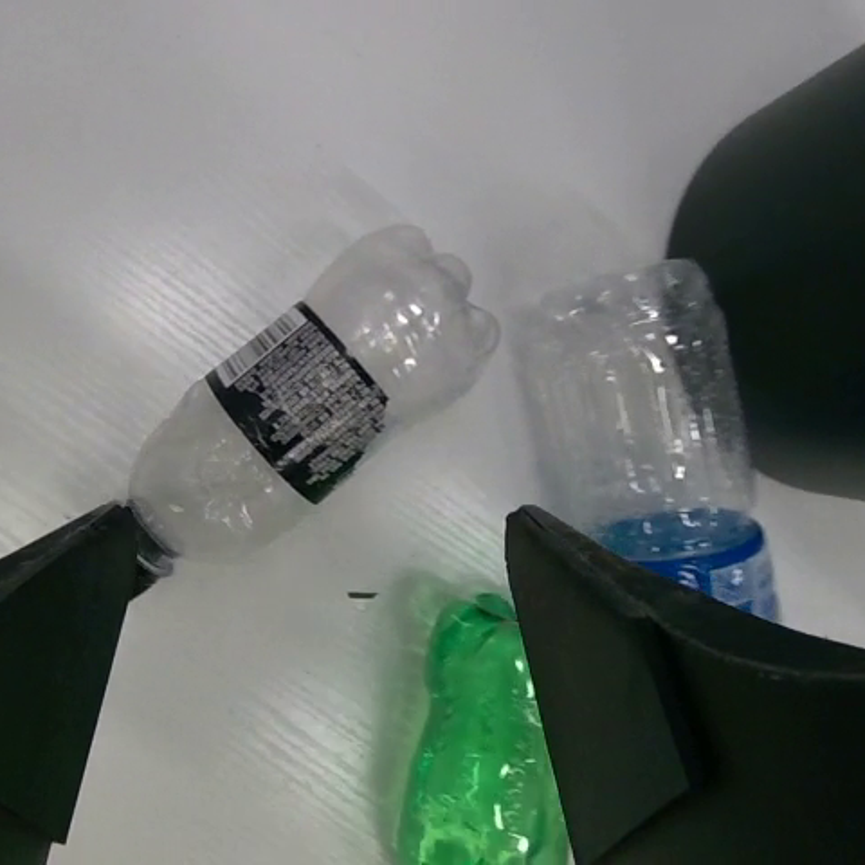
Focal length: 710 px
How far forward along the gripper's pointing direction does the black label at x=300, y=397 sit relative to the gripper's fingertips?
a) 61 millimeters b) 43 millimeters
a
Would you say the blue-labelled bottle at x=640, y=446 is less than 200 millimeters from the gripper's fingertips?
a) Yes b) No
a
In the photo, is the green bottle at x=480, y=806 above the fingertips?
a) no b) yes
a
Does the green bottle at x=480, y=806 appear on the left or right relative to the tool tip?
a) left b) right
b
